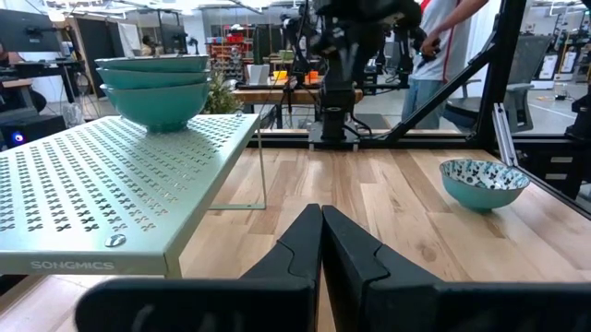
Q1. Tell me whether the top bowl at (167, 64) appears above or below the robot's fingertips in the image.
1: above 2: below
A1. 1

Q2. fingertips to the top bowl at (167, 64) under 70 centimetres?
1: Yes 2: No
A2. 1

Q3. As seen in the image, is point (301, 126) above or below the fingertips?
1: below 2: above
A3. 2

